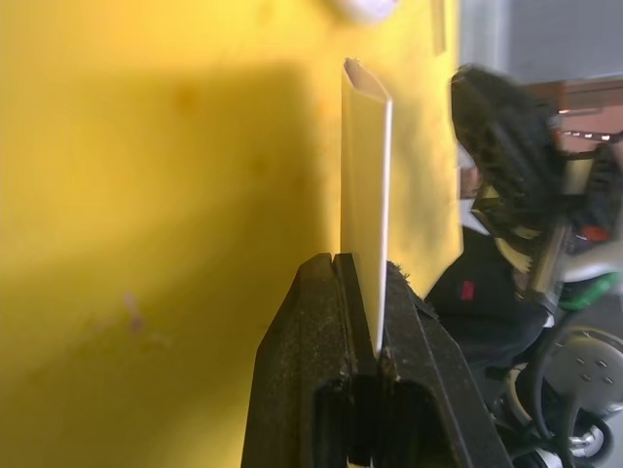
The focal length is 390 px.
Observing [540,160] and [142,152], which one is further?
[540,160]

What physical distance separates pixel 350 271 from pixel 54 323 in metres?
0.054

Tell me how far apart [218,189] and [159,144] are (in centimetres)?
1.7

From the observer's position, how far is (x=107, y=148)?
7.0cm

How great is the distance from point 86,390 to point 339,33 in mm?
124

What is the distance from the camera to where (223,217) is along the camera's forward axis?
0.091m

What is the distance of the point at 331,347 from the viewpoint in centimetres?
6.2

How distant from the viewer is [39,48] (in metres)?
0.060

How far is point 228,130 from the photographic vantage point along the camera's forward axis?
0.092m

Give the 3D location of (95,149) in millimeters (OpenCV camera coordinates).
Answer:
(-38, -16, 68)

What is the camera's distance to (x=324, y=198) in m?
0.125

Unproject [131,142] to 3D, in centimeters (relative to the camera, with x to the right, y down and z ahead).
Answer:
(-3.4, -1.8, 7.3)

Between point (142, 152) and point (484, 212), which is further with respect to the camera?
point (484, 212)

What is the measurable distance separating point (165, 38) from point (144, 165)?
0.027m

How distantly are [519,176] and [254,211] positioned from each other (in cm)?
11.8

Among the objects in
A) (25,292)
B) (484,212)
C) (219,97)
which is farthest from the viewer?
(484,212)

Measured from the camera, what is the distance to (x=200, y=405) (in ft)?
0.288

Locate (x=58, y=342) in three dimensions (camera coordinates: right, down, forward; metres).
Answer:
(-0.043, 0.018, 0.066)

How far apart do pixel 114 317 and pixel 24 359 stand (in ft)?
0.049

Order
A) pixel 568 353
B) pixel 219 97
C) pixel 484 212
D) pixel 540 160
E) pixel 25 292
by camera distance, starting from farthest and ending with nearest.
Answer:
pixel 568 353 > pixel 484 212 > pixel 540 160 > pixel 219 97 > pixel 25 292

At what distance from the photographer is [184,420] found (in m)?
0.085

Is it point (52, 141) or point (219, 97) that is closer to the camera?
point (52, 141)

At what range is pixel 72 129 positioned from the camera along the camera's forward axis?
2.55 inches
